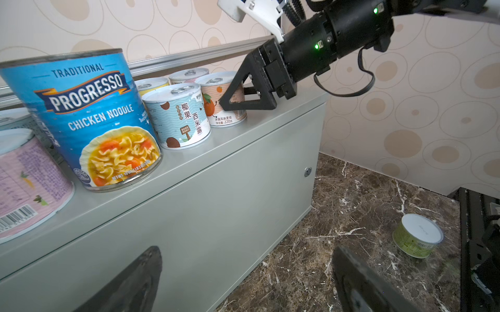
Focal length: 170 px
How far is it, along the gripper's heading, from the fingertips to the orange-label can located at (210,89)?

19.6cm from the fingertips.

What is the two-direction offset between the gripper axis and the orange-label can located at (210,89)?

Move the gripper 5.0cm left and 5.7cm up.

